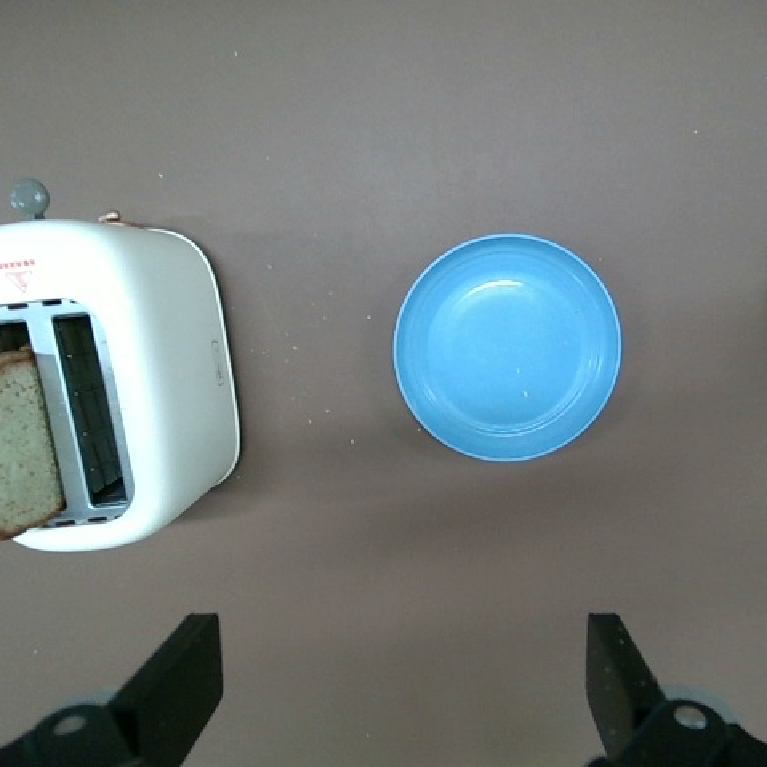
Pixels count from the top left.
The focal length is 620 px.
[request] Is less or more of the toaster at pixel (114,303) found on the photo's right half than on its left half?
(1) less
(2) more
[reply] 1
[request] If the wrist turned the camera toward the toaster at pixel (114,303), would it be turning left or right?
(1) left
(2) right
[reply] 1
[request] Does the right side of the frame lie nearer to the blue plate at pixel (509,332) than the left side does?
(1) no
(2) yes
[reply] 2
[request] If the blue plate at pixel (509,332) gets towed away from the middle of the image, which side goes first, left or right?
(1) right
(2) left
[reply] 1
